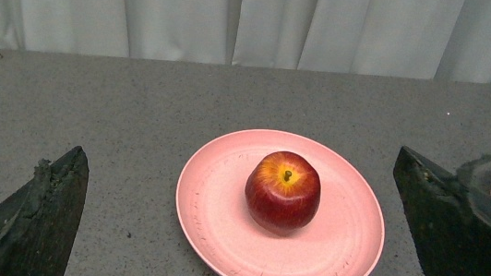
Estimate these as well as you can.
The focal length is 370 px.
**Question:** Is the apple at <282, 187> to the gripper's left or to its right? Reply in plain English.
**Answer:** I'm going with right.

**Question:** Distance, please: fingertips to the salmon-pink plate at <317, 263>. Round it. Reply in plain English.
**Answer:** Around 13in, I'd say.

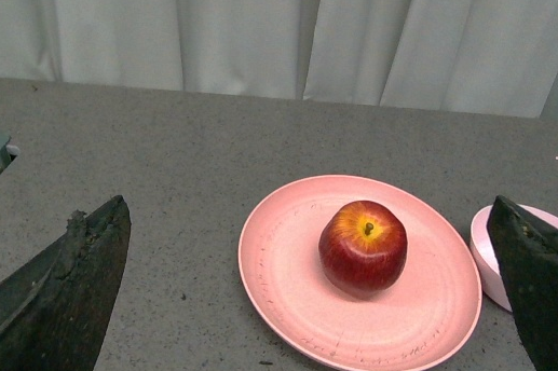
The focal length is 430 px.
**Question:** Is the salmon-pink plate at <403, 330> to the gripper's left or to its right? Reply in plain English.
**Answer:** I'm going with right.

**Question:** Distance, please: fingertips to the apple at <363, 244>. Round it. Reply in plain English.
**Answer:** Around 11in, I'd say.

